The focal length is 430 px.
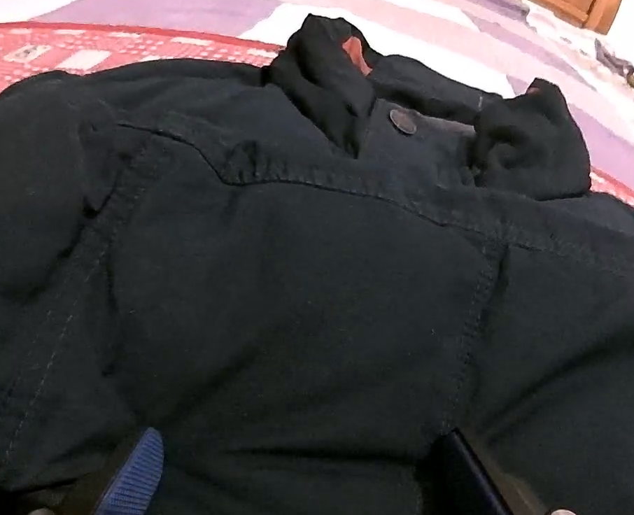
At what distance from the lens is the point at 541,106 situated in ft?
0.733

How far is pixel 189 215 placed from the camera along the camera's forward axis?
12.5 cm

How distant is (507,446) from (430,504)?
0.030 metres

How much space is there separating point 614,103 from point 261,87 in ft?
2.921

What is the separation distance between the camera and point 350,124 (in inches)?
8.13

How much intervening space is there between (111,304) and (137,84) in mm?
147

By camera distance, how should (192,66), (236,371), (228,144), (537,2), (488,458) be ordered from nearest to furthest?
(488,458)
(236,371)
(228,144)
(192,66)
(537,2)

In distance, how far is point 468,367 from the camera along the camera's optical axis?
0.374ft

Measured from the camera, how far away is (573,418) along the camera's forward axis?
10.9cm

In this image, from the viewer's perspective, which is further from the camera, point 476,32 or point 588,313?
point 476,32

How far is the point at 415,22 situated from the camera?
24.12 inches

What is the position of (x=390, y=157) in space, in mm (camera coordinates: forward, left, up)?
(199, -34, 48)

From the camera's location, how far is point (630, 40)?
127.9cm

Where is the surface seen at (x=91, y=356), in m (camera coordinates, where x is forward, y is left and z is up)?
(0.103, 0.061, -0.025)

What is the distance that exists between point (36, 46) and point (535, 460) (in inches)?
19.46

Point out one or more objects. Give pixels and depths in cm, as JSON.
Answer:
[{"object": "dark green jacket", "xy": [319, 264], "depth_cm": 11.9}]

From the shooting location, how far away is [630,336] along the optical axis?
12.2 cm

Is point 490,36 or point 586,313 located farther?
point 490,36
